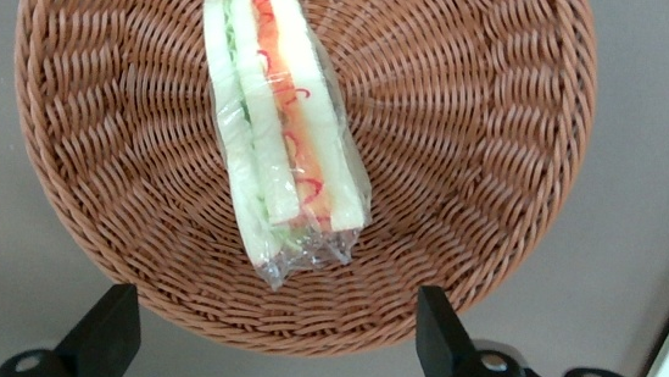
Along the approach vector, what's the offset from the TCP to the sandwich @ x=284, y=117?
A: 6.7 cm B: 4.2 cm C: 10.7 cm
B: 4.2 cm
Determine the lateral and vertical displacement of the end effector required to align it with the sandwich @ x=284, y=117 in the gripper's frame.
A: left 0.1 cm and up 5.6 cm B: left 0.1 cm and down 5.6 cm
A: left 0.1 cm and up 5.6 cm
